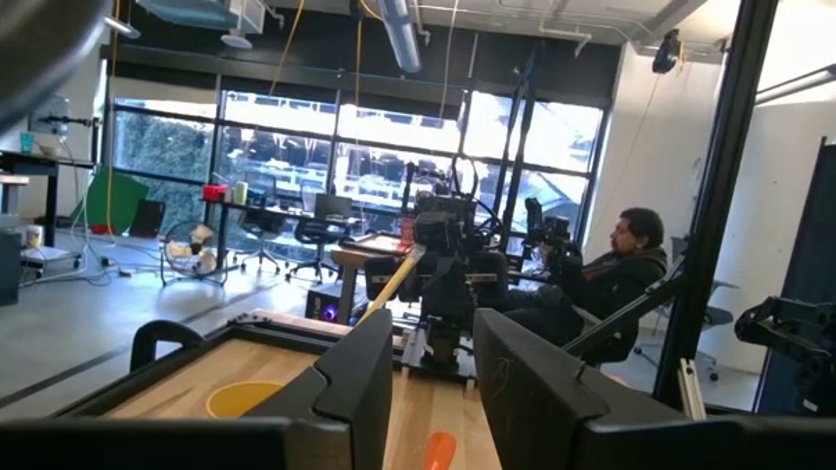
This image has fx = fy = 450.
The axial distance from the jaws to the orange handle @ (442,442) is 171 millimeters.
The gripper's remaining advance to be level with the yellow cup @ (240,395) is 227 millimeters.
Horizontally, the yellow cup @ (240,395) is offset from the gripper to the left.
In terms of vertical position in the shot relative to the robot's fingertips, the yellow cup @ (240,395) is further down.
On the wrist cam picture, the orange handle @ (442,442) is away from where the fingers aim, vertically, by 193 millimeters down.
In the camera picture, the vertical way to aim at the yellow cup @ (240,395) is down.
